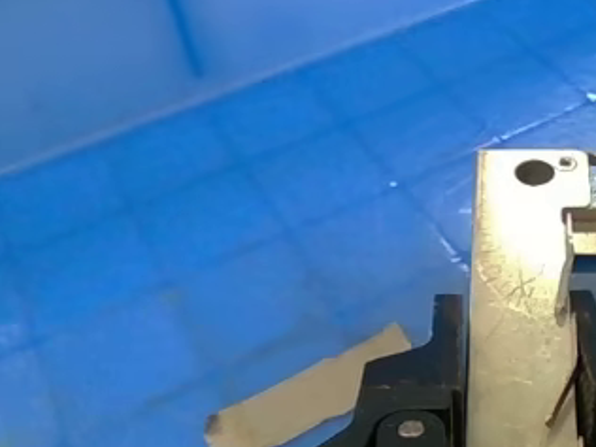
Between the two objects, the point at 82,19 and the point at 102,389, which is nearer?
the point at 102,389

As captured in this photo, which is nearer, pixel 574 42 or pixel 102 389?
pixel 102 389

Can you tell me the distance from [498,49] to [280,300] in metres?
0.172

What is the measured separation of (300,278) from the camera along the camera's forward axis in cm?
30.5

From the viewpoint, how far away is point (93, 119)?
15.07 inches

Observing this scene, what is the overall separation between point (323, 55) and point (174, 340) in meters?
0.172

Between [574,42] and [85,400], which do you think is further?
[574,42]

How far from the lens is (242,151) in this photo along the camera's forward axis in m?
0.366

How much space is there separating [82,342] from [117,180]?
0.088m

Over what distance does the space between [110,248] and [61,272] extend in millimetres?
20

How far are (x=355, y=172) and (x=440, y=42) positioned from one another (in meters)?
0.099

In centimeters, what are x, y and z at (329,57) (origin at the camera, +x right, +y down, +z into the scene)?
(1.7, -7.8, 40.3)

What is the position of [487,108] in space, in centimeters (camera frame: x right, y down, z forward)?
(8.3, -5.0, 35.5)

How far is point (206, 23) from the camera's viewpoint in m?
0.375

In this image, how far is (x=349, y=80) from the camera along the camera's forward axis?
38.8 centimetres

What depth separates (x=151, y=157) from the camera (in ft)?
1.229

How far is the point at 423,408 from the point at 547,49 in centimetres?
29.4

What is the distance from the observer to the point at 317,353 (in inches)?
10.89

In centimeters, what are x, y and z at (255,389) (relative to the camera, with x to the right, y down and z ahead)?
(-1.3, 5.4, 27.2)

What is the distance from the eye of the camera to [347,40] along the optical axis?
40.5 cm

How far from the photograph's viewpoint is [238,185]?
35.0 centimetres
